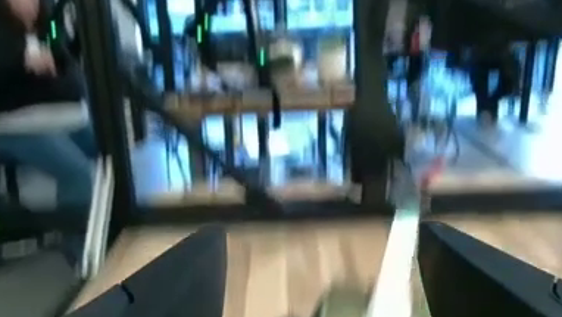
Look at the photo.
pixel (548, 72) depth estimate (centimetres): 444.0
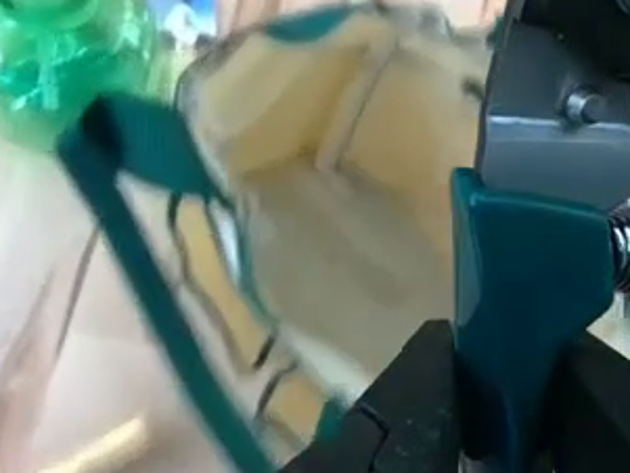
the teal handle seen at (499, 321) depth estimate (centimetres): 8.6
